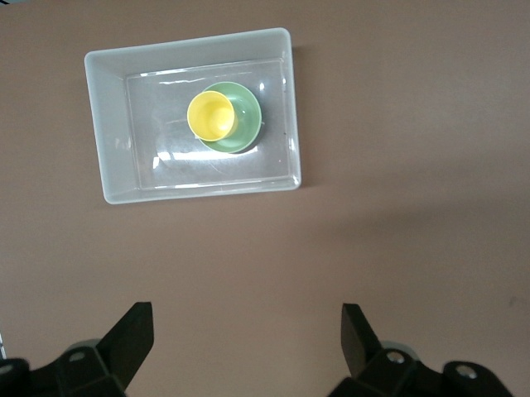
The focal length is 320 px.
**how far left-right is the bowl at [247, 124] relative to the hand
a. 0.025 metres left
b. 0.025 metres right**
a

**how far left-right is the cup relative to the hand
a. 0.081 metres left
b. 0.081 metres right**
a

**Estimate the distance between the camera and the cup.
a. 0.518 metres
b. 0.245 metres
c. 0.116 metres**
a

**How far does the arm still need to advance before the fingertips are even with the bowl?
a. 0.650 metres
b. 0.236 metres
c. 0.392 metres
d. 0.142 metres**
c

